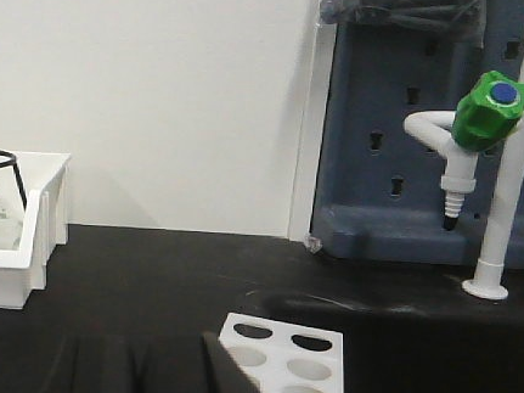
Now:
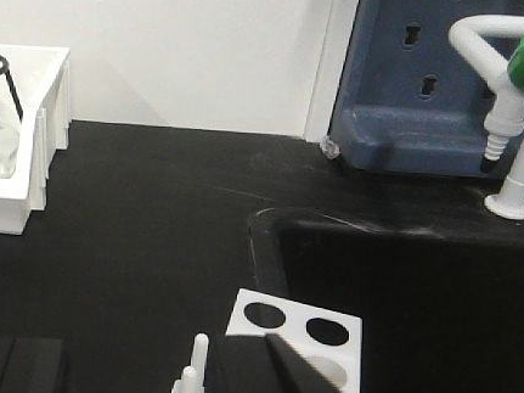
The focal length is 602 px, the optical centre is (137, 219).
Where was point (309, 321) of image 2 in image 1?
[294, 338]
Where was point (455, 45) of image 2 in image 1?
[409, 131]
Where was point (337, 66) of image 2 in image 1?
[312, 173]
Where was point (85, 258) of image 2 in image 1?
[83, 328]
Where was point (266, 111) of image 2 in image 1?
[252, 213]
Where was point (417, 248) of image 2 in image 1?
[402, 323]
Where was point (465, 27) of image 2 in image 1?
[417, 118]
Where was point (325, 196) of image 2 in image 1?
[310, 281]
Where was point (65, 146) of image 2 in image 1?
[64, 241]
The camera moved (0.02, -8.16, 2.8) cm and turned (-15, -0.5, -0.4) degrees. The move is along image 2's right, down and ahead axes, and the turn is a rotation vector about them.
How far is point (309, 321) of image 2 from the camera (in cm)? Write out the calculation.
In image 1: (294, 338)
Lens distortion: small
Corrected for the turn = (294, 338) rotated by (15, 0.5, 0.4) degrees = (297, 180)
Parallax in y = 180 - 321 = -141 px
Pixels from centre = 180 - 219 = -39 px
Depth = (focal length * move down - pixels from centre * move ahead) / parallax = (602 * (-8.16) - (-39) * 2.8) / (-141) = (-4912.32 - (-109.2)) / (-141) = -4803.12 / (-141) = 34.1 cm
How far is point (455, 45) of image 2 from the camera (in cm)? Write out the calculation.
In image 1: (409, 131)
Lens distortion: small
Corrected for the turn = (409, 131) rotated by (15, 0.5, 0.4) degrees = (438, -39)
Parallax in y = -39 - 45 = -84 px
Pixels from centre = -39 - 219 = -258 px
Depth = (focal length * move down - pixels from centre * move ahead) / parallax = (602 * (-8.16) - (-258) * 2.8) / (-84) = (-4912.32 - (-722.4)) / (-84) = -4189.92 / (-84) = 49.9 cm
